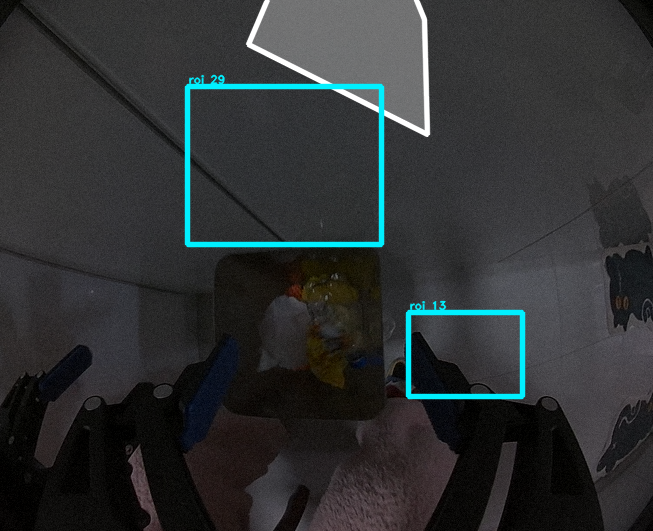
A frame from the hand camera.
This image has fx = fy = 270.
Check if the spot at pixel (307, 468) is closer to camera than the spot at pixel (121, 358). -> Nope
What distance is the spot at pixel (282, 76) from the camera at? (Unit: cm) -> Approx. 8.2 centimetres
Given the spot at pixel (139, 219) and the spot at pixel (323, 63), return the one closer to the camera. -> The spot at pixel (323, 63)
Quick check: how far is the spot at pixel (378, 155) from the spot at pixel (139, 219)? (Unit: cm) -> Approx. 19.6 centimetres
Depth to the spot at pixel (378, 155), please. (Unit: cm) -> Approx. 13.9 centimetres
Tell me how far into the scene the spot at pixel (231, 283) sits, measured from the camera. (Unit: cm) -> Approx. 31.6 centimetres
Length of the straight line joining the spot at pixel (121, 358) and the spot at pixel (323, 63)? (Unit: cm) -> Approx. 55.9 centimetres
